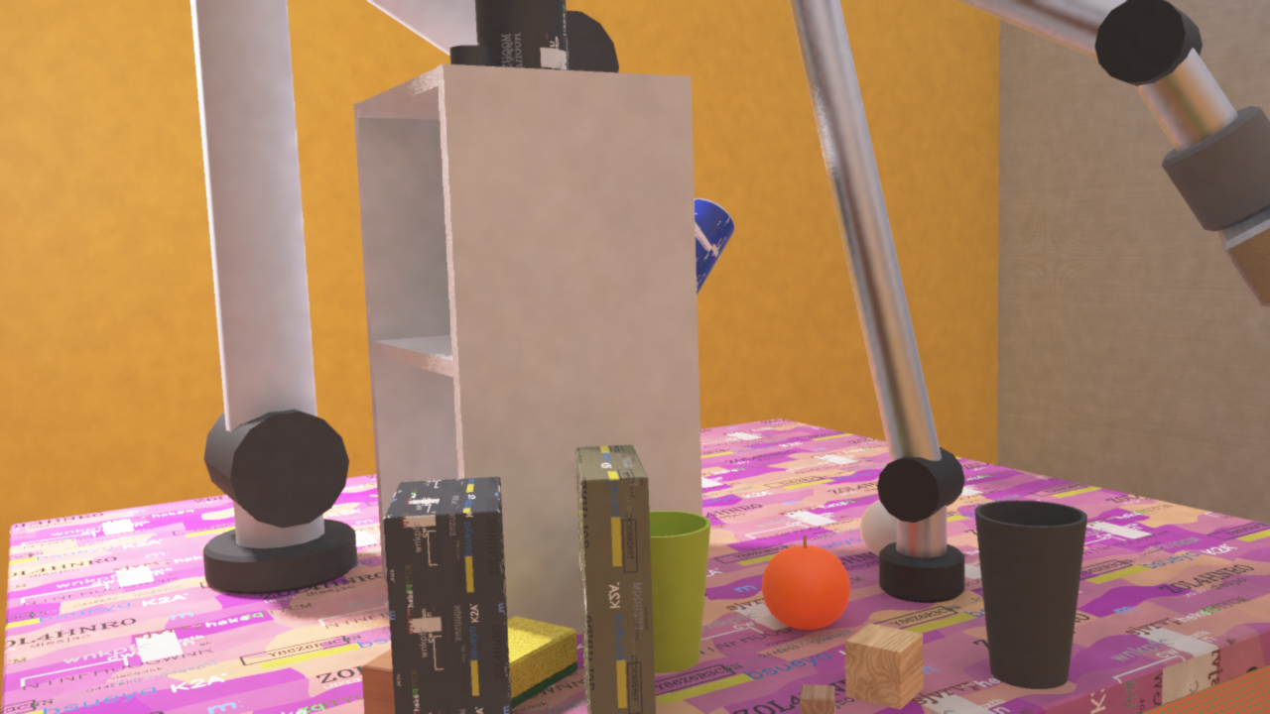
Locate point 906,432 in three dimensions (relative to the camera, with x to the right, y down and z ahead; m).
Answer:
(0.224, 0.063, 0.893)

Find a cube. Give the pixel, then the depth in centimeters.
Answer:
(884, 665), 69.9 centimeters

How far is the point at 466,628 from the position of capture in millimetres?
582

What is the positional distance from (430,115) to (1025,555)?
605 millimetres

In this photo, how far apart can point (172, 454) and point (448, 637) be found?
2832 mm

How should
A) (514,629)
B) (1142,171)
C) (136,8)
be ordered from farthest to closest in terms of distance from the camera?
1. (1142,171)
2. (136,8)
3. (514,629)

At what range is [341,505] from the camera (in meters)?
1.291

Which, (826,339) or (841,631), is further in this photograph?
(826,339)

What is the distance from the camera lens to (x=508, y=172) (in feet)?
2.582

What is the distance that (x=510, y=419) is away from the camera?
804 millimetres

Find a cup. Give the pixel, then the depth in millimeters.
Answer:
(1030, 588), 705 millimeters

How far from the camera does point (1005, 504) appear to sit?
2.502 feet

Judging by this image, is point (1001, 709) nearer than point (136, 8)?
Yes

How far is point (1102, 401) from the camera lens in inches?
179.60

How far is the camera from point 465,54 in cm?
81.3

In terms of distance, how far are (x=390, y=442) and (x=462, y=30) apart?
0.401 metres

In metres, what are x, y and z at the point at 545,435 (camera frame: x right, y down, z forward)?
(-0.068, 0.060, 0.819)

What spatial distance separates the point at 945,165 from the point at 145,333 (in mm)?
3295

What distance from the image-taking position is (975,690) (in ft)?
2.361
